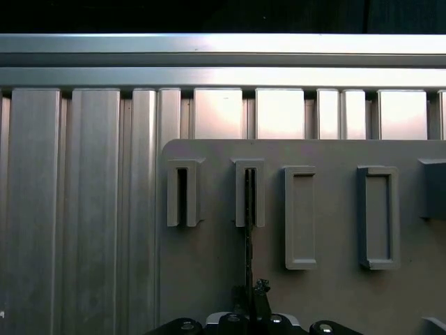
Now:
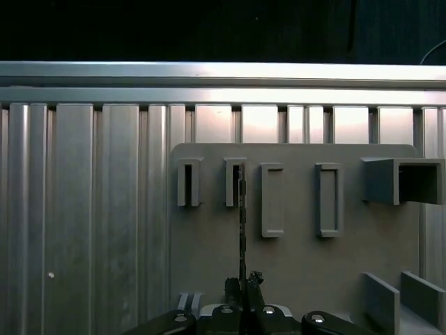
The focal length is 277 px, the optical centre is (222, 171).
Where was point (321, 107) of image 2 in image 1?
[362, 92]
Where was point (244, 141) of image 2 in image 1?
[259, 136]
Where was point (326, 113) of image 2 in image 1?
[368, 100]
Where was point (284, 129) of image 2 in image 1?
[312, 121]
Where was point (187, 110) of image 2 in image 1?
[184, 97]
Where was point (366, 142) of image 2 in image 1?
[425, 138]
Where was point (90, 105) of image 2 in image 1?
[56, 90]
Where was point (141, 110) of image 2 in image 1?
[125, 97]
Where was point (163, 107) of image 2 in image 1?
[151, 93]
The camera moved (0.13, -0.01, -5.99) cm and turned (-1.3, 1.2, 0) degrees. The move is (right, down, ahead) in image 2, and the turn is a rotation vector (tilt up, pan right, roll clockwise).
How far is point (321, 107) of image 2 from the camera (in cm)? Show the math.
In image 1: (362, 92)
Lens distortion: small
With the camera's turn undone = (362, 92) rotated by (1.3, -1.2, 0) degrees = (356, 86)
Disparity in x = 356 - 321 = 35 px
Pixels from centre = 356 - 222 = 134 px
Depth = (focal length * move right - pixels from centre * move ahead) / disparity = (277 * 0.13 - 134 * (-5.99)) / 35 = (36.01 - (-802.66)) / 35 = 838.67 / 35 = 24.0 cm
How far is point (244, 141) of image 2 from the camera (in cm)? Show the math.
In image 1: (259, 136)
Lens distortion: small
With the camera's turn undone = (259, 136) rotated by (1.3, -1.2, 0) degrees = (253, 130)
Disparity in y = 130 - 141 = -11 px
Pixels from centre = 130 - 171 = -41 px
Depth = (focal length * move down - pixels from centre * move ahead) / disparity = (277 * (-0.01) - (-41) * (-5.99)) / (-11) = (-2.77 - 245.59) / (-11) = -248.36 / (-11) = 22.6 cm
